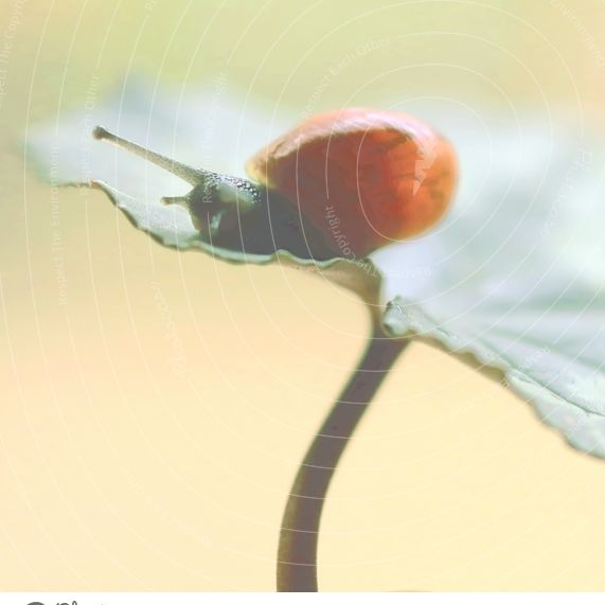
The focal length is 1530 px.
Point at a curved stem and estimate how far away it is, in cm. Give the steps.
Location: (325, 465)
Edges: (279, 590), (380, 330)
Apparent size = √((380 - 279)² + (590 - 330)²) = 279 px
Physical size ≈ 2.2 cm
Depth = focal length · physical size / apparent size = 1530 · 2.2 / 279 = 12.1 cm
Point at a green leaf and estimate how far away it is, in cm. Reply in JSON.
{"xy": [530, 281], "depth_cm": 11.9}
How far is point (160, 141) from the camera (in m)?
0.117
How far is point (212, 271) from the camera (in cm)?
11.7
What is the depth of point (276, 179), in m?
0.116
